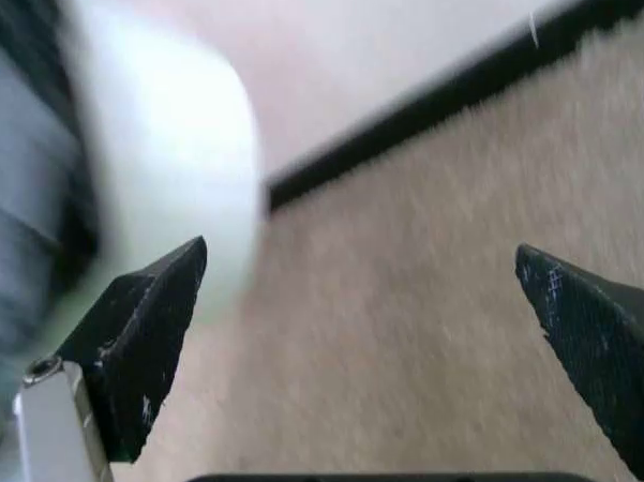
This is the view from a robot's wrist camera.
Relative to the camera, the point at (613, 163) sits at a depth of 31.4 cm.
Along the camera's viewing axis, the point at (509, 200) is 36.2 cm out.
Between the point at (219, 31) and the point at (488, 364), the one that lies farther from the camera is the point at (219, 31).
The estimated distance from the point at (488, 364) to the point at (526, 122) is 20.9 cm.
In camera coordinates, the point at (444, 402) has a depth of 32.4 cm.
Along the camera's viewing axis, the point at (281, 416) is 43.5 cm out.
